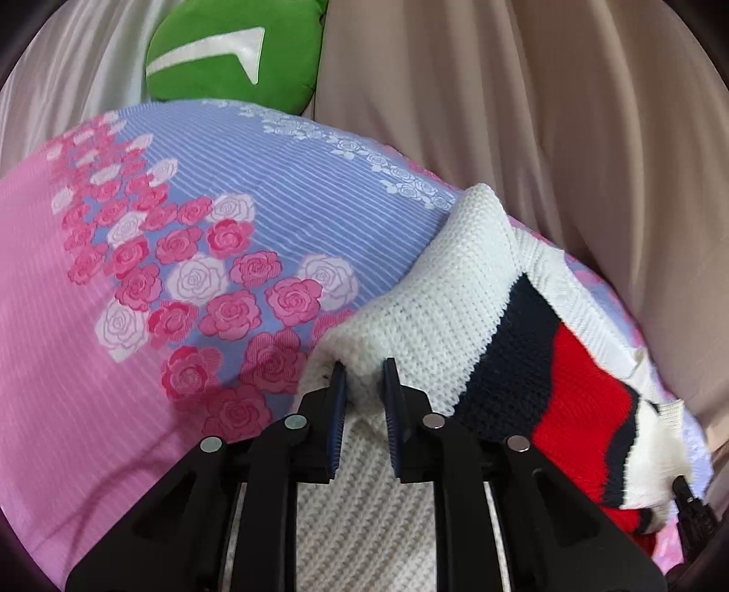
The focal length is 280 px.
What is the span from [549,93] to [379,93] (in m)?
0.23

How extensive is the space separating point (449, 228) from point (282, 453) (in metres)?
0.17

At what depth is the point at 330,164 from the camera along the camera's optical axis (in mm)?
229

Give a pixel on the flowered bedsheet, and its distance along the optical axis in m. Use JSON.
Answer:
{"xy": [227, 181], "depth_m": 0.192}

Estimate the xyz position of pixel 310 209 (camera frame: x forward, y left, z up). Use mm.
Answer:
(196, 38, 64)

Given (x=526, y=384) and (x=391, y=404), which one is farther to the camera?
(x=526, y=384)

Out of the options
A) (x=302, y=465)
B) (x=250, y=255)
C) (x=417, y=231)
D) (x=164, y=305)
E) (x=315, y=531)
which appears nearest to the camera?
(x=302, y=465)

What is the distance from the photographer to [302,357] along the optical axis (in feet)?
0.45

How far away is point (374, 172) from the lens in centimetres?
23.9

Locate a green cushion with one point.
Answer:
(232, 54)

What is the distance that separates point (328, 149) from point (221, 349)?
207mm

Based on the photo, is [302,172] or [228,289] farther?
[302,172]

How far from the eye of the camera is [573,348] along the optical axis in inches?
6.63

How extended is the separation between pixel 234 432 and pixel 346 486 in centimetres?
5.6

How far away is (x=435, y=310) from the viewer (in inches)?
5.46

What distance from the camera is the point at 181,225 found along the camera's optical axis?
159 millimetres

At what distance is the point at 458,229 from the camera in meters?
0.17

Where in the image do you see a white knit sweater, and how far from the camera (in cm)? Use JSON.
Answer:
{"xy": [455, 283], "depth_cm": 15.0}

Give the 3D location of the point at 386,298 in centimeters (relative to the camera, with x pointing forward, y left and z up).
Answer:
(13.9, -1.1, 0.0)

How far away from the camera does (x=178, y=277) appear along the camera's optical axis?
0.14m
